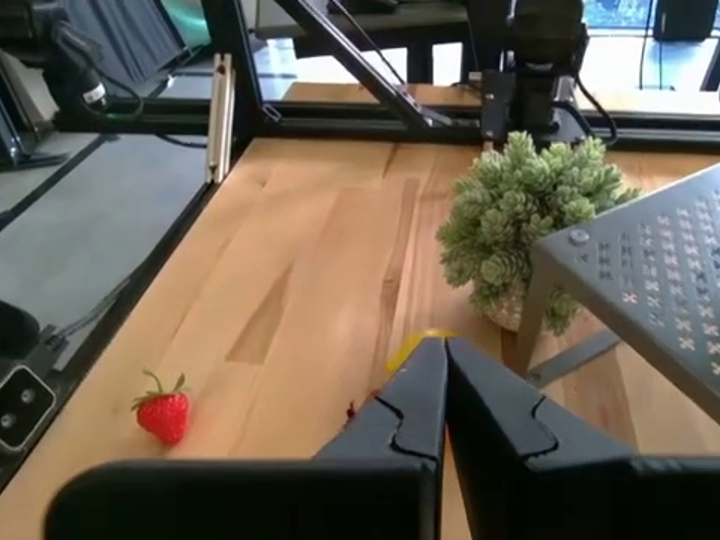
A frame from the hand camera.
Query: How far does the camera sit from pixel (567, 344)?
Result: Approximately 36.2 cm
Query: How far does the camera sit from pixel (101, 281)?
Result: Approximately 176.3 cm
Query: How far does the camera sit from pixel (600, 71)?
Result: Approximately 264.6 cm
